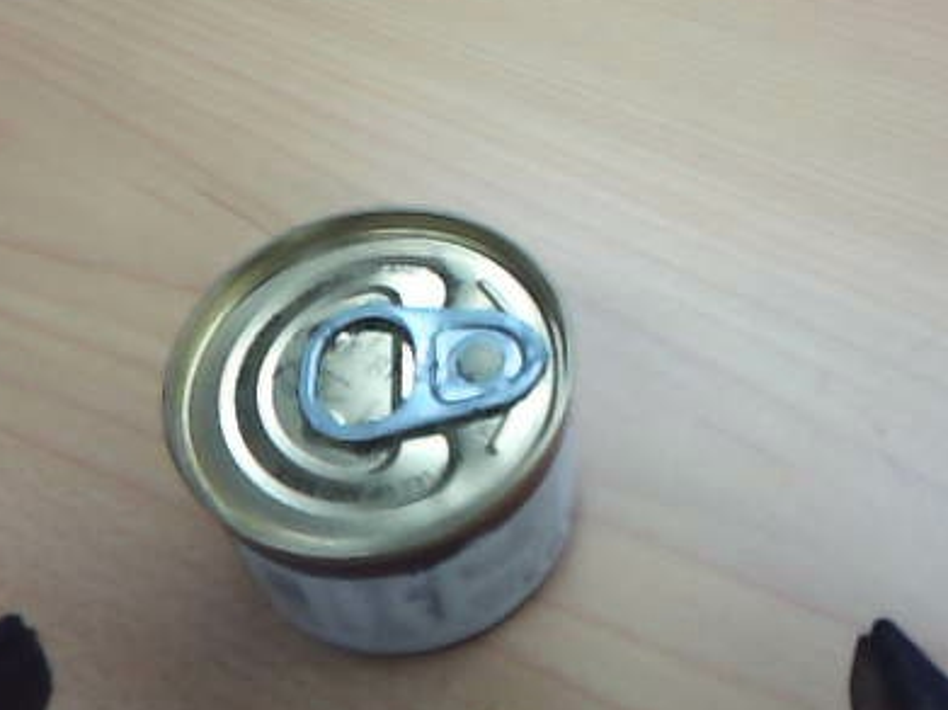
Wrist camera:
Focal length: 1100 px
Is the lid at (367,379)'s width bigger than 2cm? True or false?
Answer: true
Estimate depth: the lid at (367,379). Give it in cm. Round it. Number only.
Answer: 15
